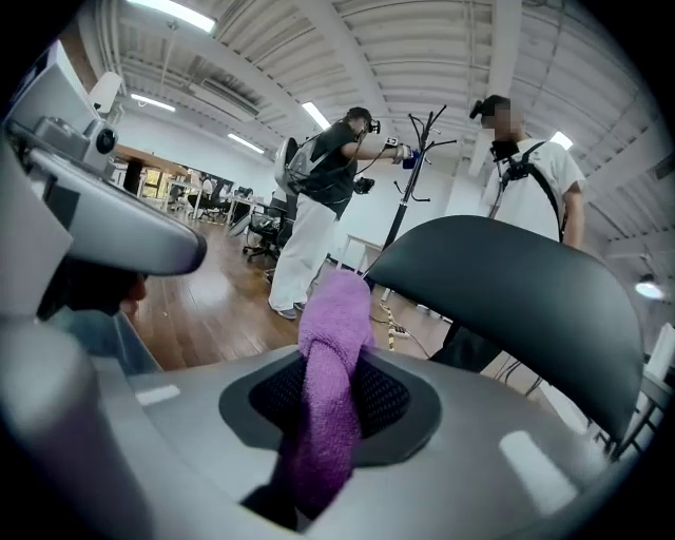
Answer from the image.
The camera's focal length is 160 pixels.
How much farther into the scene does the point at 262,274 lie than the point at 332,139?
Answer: 0.827 m
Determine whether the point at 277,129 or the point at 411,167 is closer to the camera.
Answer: the point at 411,167
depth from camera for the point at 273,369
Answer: 0.063 m
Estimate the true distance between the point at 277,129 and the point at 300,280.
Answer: 4.292 m
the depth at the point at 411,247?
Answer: 0.240 m
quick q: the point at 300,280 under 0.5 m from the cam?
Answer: no
